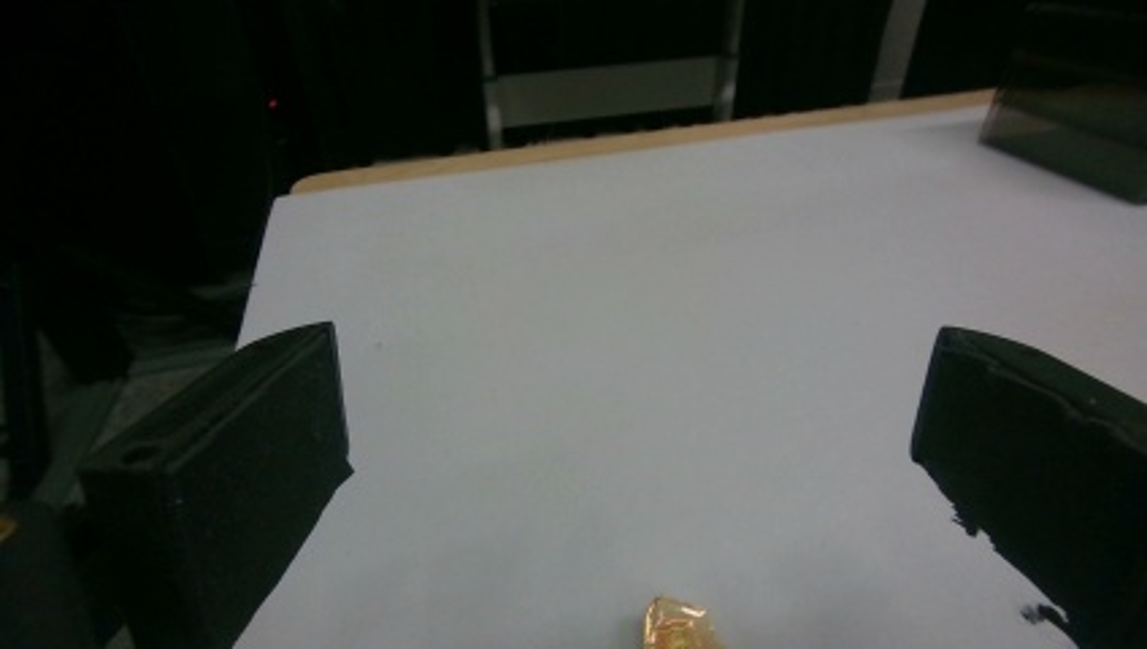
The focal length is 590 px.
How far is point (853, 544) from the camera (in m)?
0.186
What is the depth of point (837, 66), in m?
2.007
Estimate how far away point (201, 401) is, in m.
0.067
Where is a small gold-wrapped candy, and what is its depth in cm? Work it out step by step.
Pixel: (680, 626)
Endpoints: (645, 623), (710, 623)
Span in the image = 710 - 645 = 65 px
Real span ~ 1.8 cm
Distance from the camera = focal length * real span / span in the image = 590 * 1.8 / 65 = 16.3 cm
